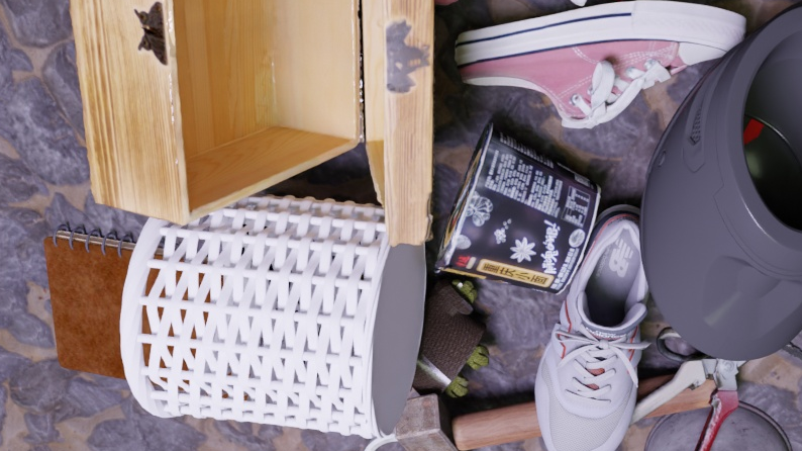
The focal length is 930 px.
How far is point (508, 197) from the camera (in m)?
0.742
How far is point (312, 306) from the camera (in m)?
0.879
